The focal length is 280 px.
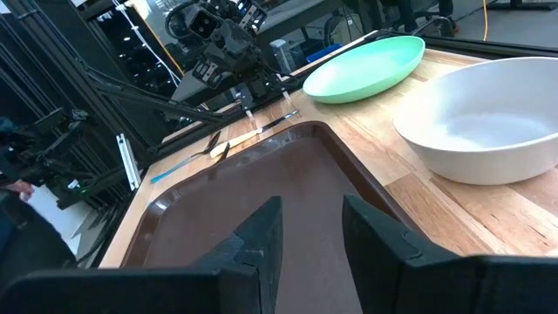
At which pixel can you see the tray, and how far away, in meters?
(253, 174), 0.483 meters

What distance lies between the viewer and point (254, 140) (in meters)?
0.598

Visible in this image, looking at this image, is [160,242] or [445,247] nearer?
[445,247]

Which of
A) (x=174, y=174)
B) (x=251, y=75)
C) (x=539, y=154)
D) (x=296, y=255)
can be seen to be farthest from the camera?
(x=251, y=75)

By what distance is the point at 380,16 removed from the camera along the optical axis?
3.387 meters

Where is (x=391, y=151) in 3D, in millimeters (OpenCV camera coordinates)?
(143, -9, 380)

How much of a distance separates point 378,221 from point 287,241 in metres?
0.260

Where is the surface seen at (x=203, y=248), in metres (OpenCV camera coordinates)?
(-0.110, 0.122, 0.382)

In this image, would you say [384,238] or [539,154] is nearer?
[384,238]

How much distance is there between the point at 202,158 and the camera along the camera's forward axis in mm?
643

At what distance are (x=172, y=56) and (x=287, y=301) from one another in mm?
3761

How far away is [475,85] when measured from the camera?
340 mm

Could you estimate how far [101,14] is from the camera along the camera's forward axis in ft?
10.537

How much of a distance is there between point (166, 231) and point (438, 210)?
0.393 m

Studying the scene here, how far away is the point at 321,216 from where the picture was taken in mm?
335

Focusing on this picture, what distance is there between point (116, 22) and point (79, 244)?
2481mm

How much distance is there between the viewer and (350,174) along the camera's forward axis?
364 mm

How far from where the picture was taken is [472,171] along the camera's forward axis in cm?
25.2
